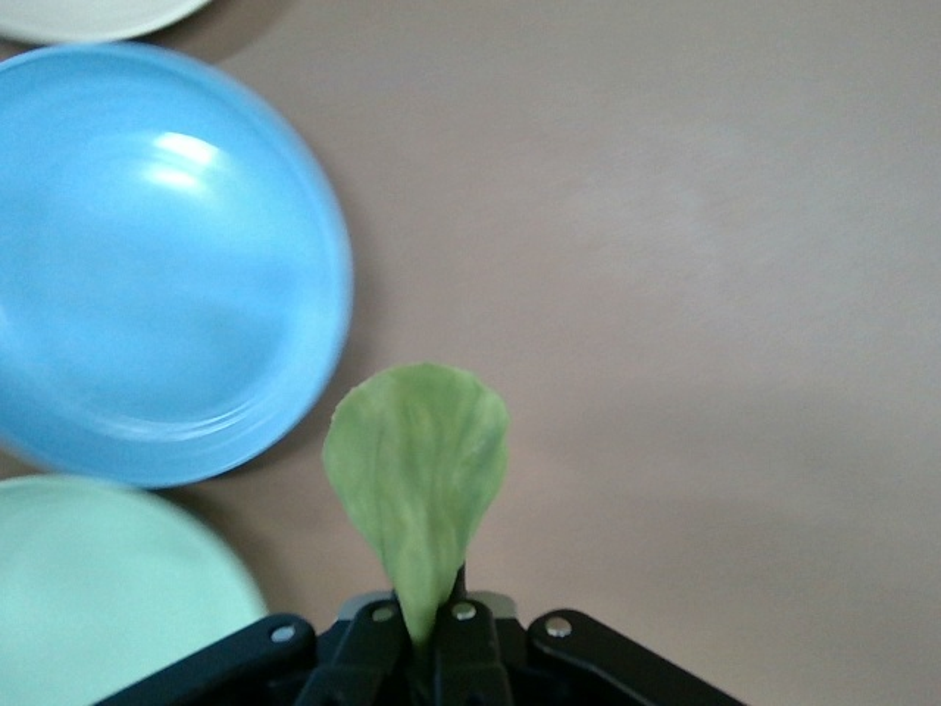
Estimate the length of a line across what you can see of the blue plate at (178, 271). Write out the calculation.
True size: about 19.6 cm
Edges: (176, 55), (176, 484)
Apparent size = 484 - 55 = 429 px
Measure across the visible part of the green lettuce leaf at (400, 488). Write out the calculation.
True size: about 3.9 cm
Edges: (323, 452), (478, 524)
Apparent size = sqrt((478 - 323)^2 + (524 - 452)^2) = 171 px
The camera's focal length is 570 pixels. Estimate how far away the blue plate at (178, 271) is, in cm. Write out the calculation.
Depth = focal length * true size / apparent size = 570 * 19.6 / 429 = 26.0 cm
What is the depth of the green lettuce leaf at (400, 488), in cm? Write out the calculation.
Depth = focal length * true size / apparent size = 570 * 3.9 / 171 = 13.0 cm
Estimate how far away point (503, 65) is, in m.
0.270
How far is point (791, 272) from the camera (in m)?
0.298
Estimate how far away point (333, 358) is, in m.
0.268
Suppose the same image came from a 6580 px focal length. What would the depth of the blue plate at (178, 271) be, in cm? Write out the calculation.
Depth = focal length * true size / apparent size = 6580 * 19.6 / 429 = 300.6 cm
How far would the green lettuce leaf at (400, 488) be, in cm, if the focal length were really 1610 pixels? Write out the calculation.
Depth = focal length * true size / apparent size = 1610 * 3.9 / 171 = 36.7 cm
